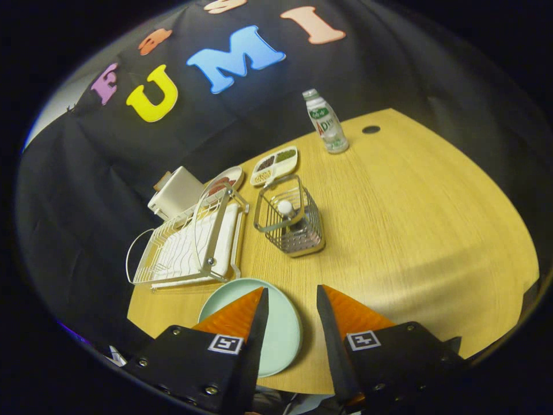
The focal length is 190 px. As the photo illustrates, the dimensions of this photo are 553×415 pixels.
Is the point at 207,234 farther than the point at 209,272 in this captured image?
Yes

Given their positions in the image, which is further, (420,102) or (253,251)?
(420,102)

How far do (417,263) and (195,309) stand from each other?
0.41 m

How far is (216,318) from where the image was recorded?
89 mm

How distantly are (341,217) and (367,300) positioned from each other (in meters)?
0.15

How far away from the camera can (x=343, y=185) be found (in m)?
0.34

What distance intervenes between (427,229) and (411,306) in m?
0.12

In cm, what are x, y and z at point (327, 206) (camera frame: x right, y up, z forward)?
(8.9, 0.2, 32.3)

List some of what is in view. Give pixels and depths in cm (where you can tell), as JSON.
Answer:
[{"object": "wire basket", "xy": [290, 225]}, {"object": "plate", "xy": [281, 335], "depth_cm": 19.3}, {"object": "worktop", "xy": [408, 231], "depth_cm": 20.3}, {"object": "dish rack", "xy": [184, 247], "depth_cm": 49.5}]

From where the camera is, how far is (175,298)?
0.38m

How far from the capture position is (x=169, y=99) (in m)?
0.57

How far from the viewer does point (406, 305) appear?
14.3 cm

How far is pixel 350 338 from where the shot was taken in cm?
5.9

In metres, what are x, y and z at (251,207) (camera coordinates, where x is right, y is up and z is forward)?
(-0.062, 0.001, 0.463)

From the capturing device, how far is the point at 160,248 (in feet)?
1.98

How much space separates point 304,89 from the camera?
1.825 ft

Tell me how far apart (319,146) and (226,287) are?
1.516 feet

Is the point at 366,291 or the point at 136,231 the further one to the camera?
the point at 136,231
